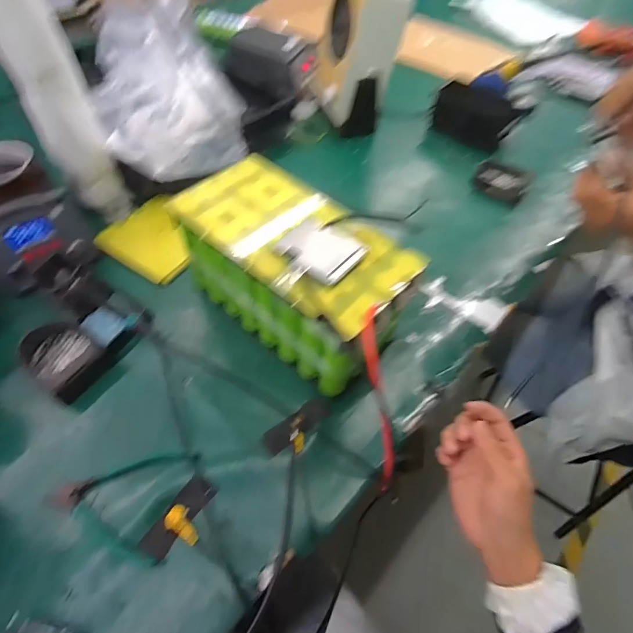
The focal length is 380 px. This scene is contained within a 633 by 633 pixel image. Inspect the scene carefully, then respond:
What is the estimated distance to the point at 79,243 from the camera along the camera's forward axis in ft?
1.768

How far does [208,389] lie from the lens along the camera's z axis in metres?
0.465

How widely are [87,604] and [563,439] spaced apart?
0.771m

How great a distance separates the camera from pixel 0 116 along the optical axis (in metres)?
0.732

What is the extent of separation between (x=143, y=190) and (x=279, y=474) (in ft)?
1.694

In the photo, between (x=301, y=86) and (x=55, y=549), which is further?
(x=301, y=86)

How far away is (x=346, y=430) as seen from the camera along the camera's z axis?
0.434 metres

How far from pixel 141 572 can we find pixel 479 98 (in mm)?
955

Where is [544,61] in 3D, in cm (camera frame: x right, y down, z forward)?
(55.1, -61.6, 91.8)

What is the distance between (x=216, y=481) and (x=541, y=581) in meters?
0.319

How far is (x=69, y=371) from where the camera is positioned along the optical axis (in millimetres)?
436

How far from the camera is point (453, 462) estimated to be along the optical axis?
401 mm

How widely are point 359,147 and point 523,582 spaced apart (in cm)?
74.1

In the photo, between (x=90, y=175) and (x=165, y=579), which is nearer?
(x=165, y=579)

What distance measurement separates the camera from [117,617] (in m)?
0.344

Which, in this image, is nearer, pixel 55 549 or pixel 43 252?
pixel 55 549

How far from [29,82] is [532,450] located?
4.108 feet

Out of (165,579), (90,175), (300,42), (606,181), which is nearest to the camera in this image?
(165,579)

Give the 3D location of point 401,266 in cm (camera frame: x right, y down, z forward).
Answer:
(8.9, -5.2, 39.7)

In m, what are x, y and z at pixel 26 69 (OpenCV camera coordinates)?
(-0.346, -0.294, 0.453)

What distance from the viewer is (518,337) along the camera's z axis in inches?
30.36

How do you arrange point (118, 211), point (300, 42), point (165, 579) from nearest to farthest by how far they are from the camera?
1. point (165, 579)
2. point (118, 211)
3. point (300, 42)

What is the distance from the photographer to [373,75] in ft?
2.321
